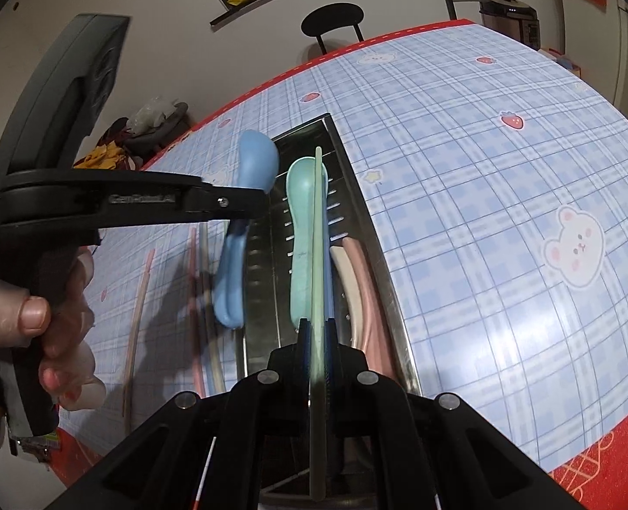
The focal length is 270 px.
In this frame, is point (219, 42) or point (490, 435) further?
point (219, 42)

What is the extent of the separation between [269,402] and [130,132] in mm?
1238

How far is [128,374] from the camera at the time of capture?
0.780 feet

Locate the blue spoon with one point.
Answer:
(254,164)

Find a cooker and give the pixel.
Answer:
[508,12]

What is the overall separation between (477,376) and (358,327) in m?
0.08

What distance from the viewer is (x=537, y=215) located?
140 mm

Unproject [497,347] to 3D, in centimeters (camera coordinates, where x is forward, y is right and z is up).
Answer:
(12.1, 10.6, -5.3)

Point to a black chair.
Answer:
(333, 21)

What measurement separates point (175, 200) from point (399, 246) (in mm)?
144

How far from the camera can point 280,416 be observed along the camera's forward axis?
0.211 feet

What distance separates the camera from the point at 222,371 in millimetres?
190

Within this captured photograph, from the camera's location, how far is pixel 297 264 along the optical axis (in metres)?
0.18

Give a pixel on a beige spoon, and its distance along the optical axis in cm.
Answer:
(343,272), 16.4 cm

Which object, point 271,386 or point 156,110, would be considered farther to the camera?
point 156,110

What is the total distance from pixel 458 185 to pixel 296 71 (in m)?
0.41

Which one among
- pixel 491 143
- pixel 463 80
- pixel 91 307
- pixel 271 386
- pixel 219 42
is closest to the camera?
pixel 271 386

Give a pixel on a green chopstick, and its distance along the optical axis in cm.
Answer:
(317, 229), 17.6 cm

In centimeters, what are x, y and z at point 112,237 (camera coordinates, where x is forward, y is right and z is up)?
(44.5, -42.5, 3.8)

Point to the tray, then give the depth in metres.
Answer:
[361,203], 0.162 metres

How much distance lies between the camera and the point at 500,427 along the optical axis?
0.320ft

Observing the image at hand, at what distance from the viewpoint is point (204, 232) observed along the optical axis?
28.0 centimetres

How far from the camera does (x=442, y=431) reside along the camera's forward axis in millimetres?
54
